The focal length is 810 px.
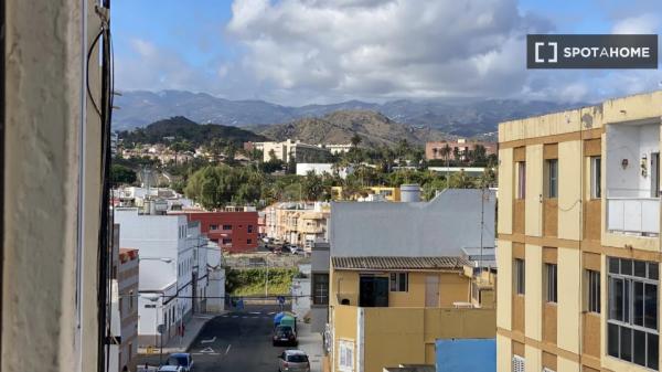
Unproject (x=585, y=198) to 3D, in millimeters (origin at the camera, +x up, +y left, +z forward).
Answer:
(-215, -4506, 14312)

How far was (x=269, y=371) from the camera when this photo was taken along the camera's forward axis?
1395 inches

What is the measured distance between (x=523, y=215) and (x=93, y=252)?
49.3ft

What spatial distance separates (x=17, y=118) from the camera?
192 cm

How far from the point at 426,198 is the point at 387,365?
44302mm

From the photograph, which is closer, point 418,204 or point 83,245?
point 83,245

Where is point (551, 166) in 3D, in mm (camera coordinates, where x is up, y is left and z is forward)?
(386, -4279, 15703)

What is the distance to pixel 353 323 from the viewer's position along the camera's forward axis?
82.6 ft

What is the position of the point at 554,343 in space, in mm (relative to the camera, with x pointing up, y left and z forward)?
(-2989, -4233, 15305)

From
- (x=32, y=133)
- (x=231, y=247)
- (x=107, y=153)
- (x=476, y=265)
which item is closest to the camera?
(x=32, y=133)

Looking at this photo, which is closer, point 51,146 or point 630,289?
point 51,146

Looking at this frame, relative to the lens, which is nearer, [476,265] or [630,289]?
[630,289]

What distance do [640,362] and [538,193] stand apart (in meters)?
4.36

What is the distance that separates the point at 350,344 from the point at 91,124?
76.5 feet

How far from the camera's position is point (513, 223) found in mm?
17094

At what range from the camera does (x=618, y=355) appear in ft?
43.2

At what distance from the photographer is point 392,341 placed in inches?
978

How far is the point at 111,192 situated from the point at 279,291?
213ft

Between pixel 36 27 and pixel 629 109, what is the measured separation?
12330mm

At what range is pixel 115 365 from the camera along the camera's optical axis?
201 inches

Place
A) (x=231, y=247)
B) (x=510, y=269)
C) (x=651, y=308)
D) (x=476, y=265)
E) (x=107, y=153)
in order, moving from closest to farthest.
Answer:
(x=107, y=153) → (x=651, y=308) → (x=510, y=269) → (x=476, y=265) → (x=231, y=247)

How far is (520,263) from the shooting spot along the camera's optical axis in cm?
1700

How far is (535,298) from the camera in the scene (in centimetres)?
1609
